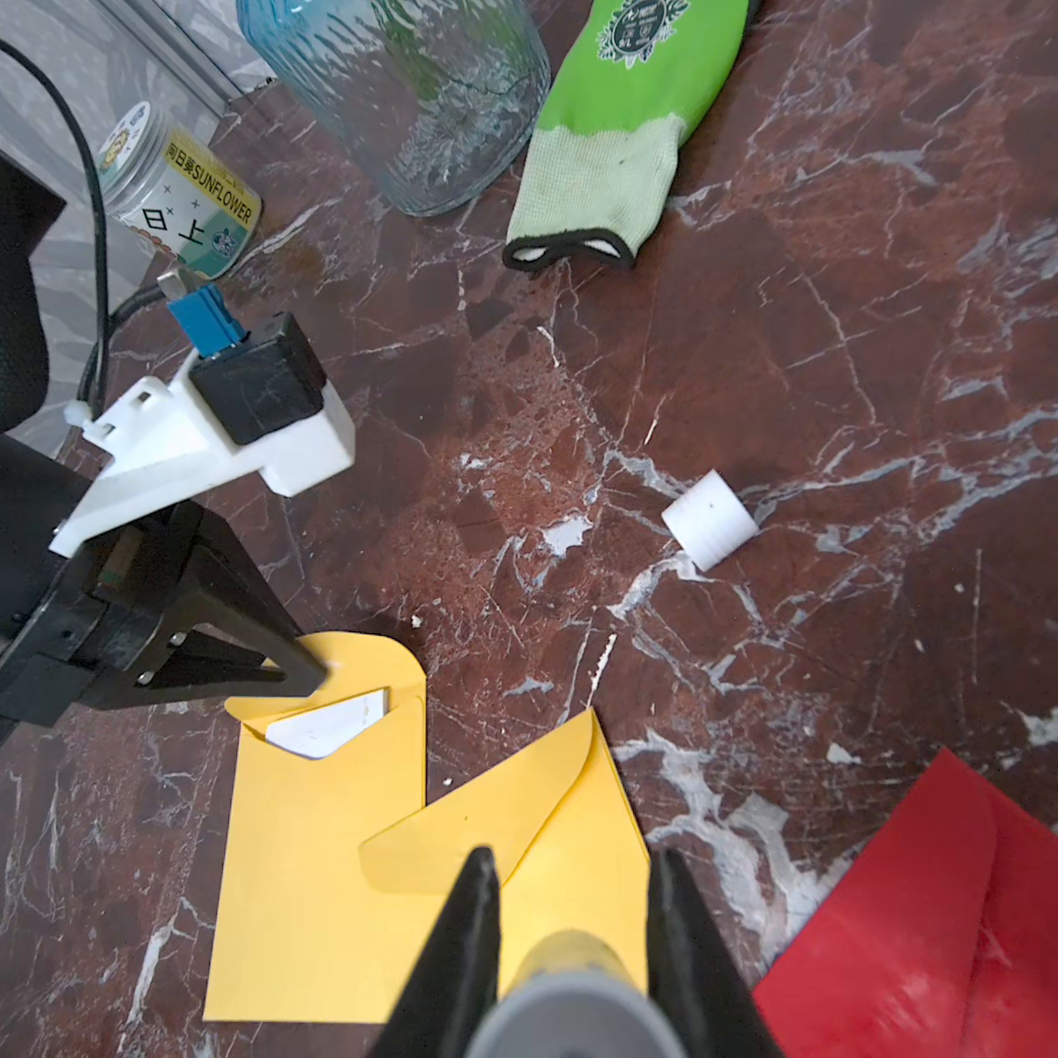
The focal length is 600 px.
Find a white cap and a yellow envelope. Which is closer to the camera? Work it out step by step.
White cap: at (709, 519), depth ≈ 18.7 cm
Yellow envelope: at (316, 938), depth ≈ 23.4 cm
Comparison: 18.7 < 23.4
Closer to the camera: white cap
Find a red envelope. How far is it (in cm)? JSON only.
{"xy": [973, 945], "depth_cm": 13.9}
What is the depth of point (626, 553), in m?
0.22
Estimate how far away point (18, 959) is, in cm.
32.3
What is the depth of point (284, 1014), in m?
0.23
